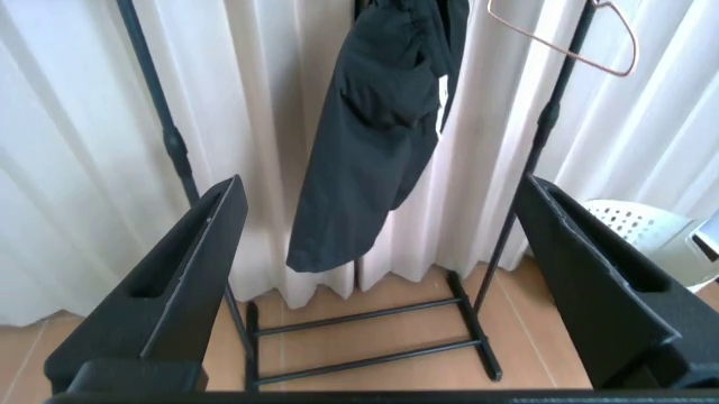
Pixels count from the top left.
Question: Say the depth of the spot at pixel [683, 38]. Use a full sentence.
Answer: Along the camera's viewing axis, the spot at pixel [683, 38] is 86 centimetres out.

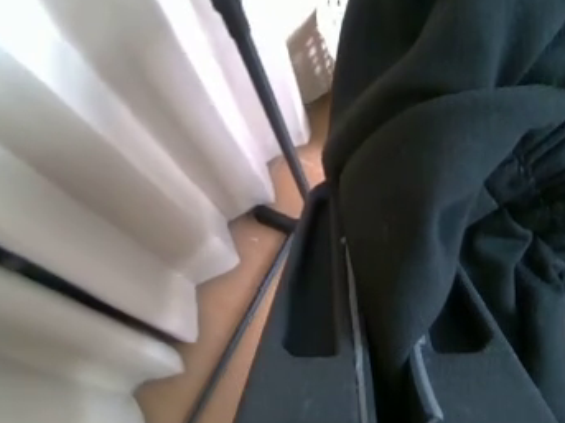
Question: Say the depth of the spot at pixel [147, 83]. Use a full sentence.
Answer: Along the camera's viewing axis, the spot at pixel [147, 83] is 85 centimetres out.

